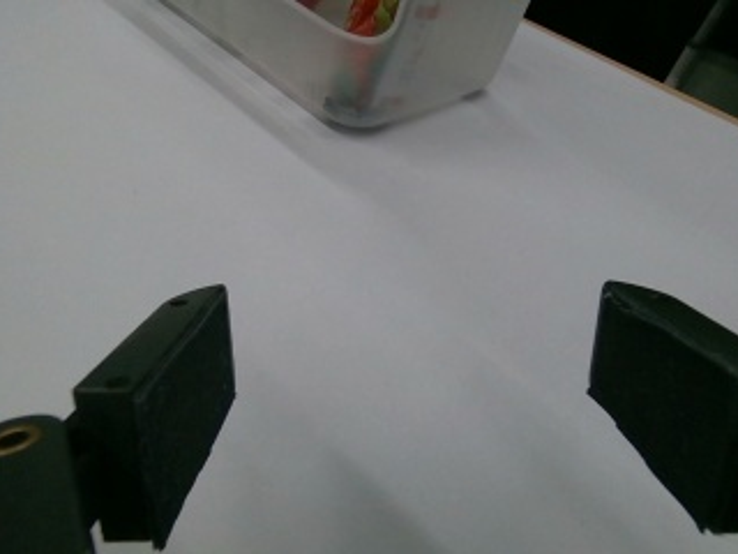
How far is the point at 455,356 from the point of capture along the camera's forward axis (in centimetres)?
17.2

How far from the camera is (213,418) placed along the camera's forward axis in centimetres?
8.7

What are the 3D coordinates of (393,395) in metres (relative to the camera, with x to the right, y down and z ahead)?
(0.008, 0.037, 0.157)

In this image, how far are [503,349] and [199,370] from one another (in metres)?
0.12

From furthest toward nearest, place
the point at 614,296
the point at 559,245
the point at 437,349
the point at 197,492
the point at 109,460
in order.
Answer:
the point at 559,245
the point at 437,349
the point at 197,492
the point at 614,296
the point at 109,460

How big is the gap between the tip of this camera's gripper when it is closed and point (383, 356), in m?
0.06

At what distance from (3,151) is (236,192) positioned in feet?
0.33

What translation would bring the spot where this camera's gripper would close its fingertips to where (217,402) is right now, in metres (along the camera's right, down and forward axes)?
(-0.036, 0.014, -0.023)

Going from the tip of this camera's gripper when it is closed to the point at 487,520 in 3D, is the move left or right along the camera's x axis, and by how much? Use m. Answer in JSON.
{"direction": "right", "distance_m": 0.023}

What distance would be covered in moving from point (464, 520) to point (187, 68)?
0.27m

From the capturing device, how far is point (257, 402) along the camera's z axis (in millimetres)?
148

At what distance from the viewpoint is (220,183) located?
0.22 metres

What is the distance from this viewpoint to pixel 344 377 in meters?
0.16

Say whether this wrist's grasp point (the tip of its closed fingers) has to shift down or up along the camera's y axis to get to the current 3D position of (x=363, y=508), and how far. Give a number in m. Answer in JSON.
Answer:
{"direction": "down", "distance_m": 0.053}

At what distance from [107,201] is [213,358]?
141 millimetres

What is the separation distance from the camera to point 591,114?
0.32 metres

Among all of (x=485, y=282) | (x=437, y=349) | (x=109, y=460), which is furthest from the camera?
(x=485, y=282)

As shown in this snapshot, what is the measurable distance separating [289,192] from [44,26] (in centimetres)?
19.8

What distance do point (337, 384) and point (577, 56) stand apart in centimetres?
35.6

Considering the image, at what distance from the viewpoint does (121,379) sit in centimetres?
6.6

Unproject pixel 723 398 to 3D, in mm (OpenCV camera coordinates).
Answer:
(49, 17, 69)

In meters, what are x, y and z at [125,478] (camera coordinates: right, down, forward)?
(-0.032, 0.026, 0.065)

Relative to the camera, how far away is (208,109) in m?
0.25

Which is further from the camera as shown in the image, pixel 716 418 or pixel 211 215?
pixel 211 215

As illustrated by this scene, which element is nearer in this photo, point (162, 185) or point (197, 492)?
point (197, 492)

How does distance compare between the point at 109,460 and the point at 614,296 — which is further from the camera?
the point at 614,296

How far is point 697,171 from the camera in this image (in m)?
0.29
